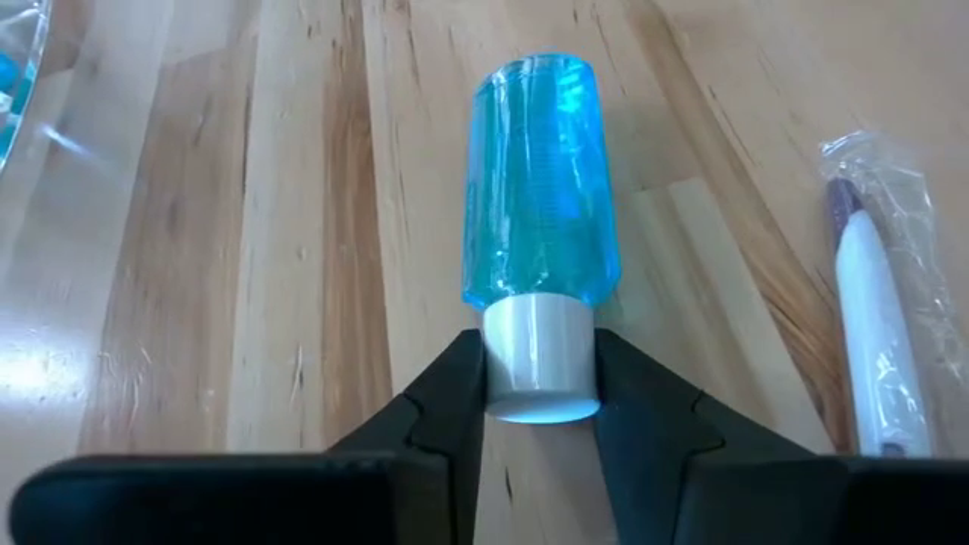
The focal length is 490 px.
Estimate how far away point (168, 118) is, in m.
0.180
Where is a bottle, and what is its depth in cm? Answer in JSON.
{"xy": [539, 274], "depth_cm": 9.8}
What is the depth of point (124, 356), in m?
0.136
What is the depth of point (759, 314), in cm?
10.5
